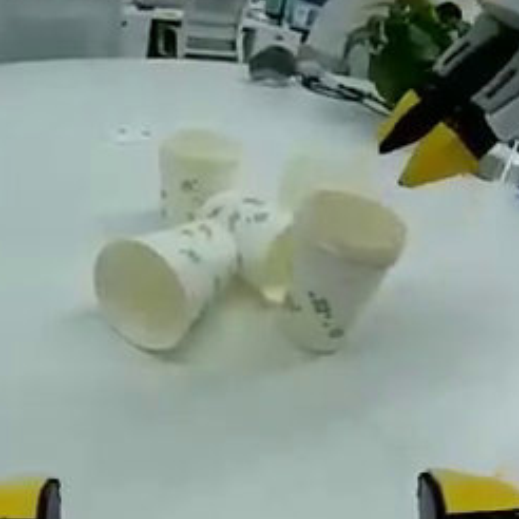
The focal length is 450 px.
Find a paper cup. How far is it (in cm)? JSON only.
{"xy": [157, 279], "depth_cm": 26.3}
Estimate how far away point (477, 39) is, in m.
0.235
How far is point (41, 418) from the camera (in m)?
0.224
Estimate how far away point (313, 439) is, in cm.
24.8
